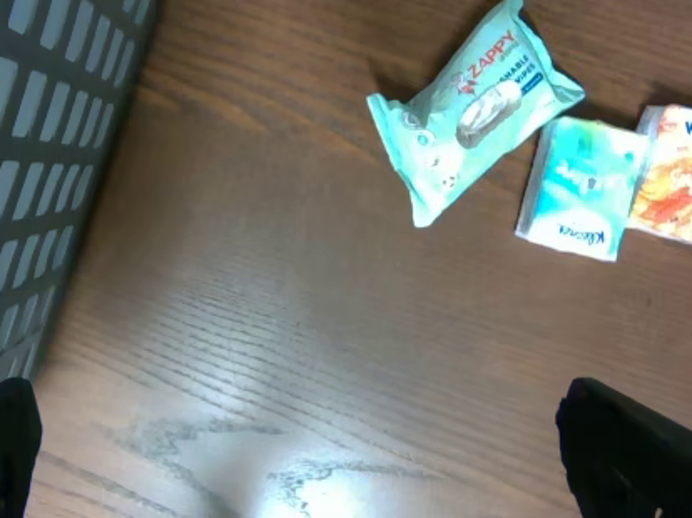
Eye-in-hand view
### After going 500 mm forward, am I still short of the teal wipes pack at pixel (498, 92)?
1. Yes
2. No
2.

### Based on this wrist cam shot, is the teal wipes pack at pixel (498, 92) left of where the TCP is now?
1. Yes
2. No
2.

